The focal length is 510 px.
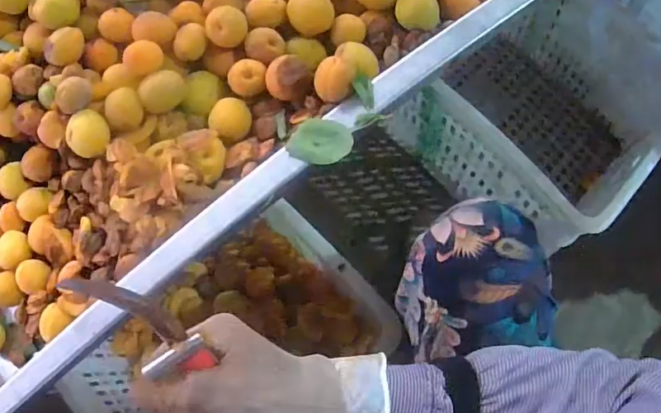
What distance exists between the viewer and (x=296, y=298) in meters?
0.677

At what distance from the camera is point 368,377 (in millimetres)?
274

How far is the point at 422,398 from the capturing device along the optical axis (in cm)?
27.3

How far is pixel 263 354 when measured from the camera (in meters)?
0.269

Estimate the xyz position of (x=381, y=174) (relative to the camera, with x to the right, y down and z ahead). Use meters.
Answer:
(0.089, -0.056, 0.876)

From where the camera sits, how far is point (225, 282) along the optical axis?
0.718 meters

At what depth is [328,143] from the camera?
15.36 inches

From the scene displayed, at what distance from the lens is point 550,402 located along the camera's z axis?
26.4 cm

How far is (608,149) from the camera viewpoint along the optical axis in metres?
0.842

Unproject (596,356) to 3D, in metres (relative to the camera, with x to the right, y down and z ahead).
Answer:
(0.173, 0.080, 0.280)

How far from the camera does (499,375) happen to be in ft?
0.921

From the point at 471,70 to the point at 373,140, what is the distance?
24.0 cm

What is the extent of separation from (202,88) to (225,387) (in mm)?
287

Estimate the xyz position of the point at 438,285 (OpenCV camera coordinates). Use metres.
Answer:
(0.082, 0.055, 0.370)
